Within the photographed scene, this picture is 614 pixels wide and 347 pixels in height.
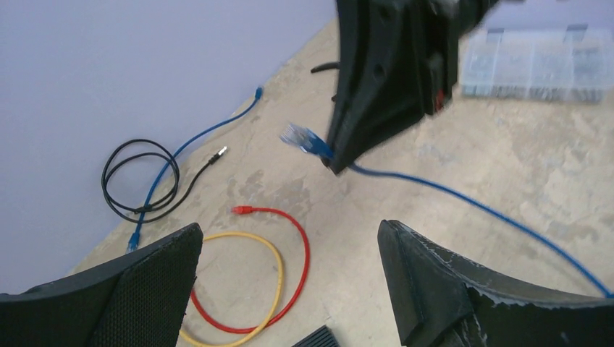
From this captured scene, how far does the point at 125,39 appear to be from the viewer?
1.640 ft

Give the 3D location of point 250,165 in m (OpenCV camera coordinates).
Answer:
(-0.113, -0.019, 0.580)

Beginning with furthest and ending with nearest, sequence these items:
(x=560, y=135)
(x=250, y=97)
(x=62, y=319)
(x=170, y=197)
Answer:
(x=250, y=97), (x=170, y=197), (x=560, y=135), (x=62, y=319)

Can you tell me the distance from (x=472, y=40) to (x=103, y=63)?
0.633m

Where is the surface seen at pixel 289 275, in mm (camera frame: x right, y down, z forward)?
(-31, 137, 427)

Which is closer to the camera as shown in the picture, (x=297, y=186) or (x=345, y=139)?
(x=345, y=139)

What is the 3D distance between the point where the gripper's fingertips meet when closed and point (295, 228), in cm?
32.7

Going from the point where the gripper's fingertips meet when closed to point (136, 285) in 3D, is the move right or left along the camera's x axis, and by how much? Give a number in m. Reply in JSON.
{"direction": "left", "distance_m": 0.044}

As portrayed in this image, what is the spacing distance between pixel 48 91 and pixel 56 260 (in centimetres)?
28.4

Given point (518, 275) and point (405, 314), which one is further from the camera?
point (518, 275)

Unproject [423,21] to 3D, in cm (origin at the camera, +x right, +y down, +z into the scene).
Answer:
(6.6, -9.2, 18.3)

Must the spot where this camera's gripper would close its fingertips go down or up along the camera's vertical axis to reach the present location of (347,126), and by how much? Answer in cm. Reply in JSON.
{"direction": "up", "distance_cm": 5.8}

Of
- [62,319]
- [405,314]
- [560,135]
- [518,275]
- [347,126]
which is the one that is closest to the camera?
[62,319]

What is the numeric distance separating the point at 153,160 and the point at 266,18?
15.41 inches

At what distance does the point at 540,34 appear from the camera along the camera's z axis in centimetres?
52.4

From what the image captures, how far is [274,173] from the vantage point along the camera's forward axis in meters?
0.552

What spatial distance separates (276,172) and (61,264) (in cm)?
40.6

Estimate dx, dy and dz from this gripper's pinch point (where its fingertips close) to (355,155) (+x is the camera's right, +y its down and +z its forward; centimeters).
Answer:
(4.1, -4.0, 8.4)

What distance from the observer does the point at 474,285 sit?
7.7cm

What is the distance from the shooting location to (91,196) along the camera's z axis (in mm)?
537

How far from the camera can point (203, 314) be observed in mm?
420

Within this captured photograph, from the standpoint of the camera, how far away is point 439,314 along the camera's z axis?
0.306 feet

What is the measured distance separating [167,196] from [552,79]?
26.42 inches

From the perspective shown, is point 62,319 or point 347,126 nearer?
point 62,319

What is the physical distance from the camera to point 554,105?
0.479 m

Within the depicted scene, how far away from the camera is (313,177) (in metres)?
0.521

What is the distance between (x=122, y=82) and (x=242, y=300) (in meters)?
0.408
